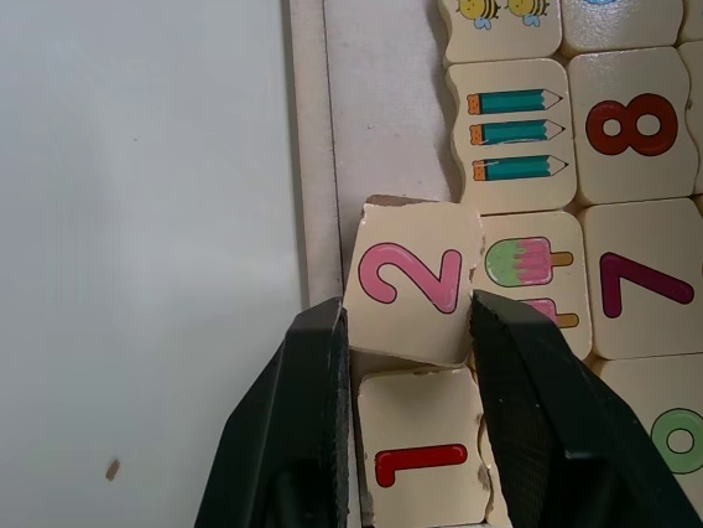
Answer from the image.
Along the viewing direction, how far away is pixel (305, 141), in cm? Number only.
11.8
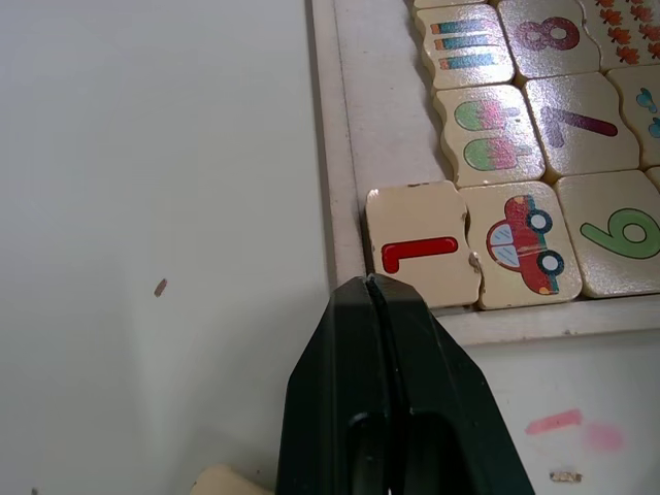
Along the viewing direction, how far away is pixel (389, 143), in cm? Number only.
12.8
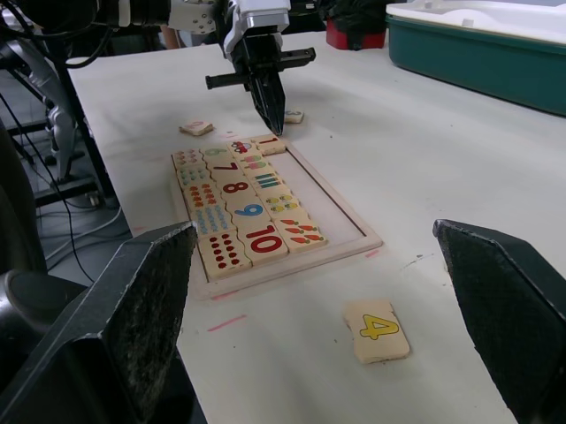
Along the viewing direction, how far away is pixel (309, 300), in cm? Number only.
20.5
